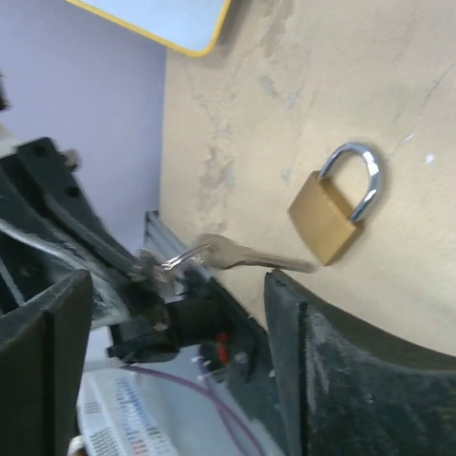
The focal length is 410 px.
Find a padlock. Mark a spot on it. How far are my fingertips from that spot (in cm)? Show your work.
Where the fingertips would meet: pixel (178, 277), depth ≈ 15.0 cm
Padlock: pixel (328, 222), depth ≈ 33.9 cm
Forward = object depth - fingertip depth = 33.9 - 15.0 = 18.9 cm
Right of the fingertips ≈ 12.1 cm
Down from the fingertips ≈ -2.5 cm
Straight-line distance = √(forward² + right² + down²) = √(18.9² + 12.1² + (-2.5)²) = 22.6 cm
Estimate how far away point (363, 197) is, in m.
0.323
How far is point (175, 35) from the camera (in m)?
0.467
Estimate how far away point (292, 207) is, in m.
0.380
